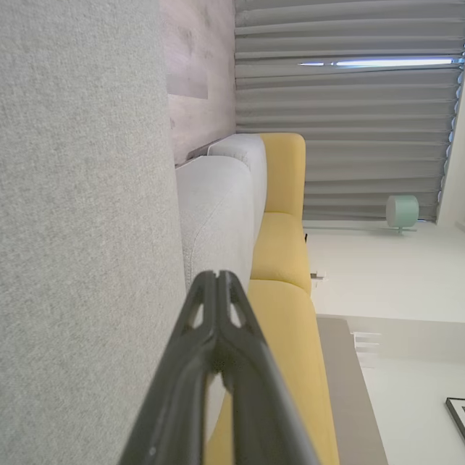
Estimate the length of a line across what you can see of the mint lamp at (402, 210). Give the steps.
Actual size ~ 32.0 cm
Edge pixels: (402, 195), (402, 232)
Apparent size = 232 - 195 = 37 px
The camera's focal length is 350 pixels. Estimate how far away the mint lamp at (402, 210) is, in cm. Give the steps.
Distance = focal length * actual size / apparent size = 350 * 32.0 / 37 = 302.7 cm
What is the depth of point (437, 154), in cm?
328.8
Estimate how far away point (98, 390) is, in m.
0.221
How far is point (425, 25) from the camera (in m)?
2.941
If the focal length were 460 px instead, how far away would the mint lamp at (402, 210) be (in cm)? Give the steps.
Distance = focal length * actual size / apparent size = 460 * 32.0 / 37 = 397.8 cm
